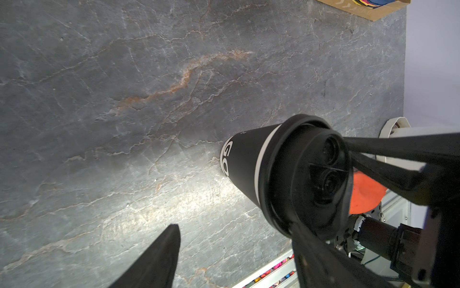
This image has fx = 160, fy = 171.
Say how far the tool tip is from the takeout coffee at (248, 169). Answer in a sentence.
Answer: The gap from the gripper tips to the takeout coffee at (248, 169) is around 46 mm.
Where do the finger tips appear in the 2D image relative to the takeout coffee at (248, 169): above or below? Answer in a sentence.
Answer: In the 2D image, the finger tips are below the takeout coffee at (248, 169).
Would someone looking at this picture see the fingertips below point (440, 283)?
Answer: No.
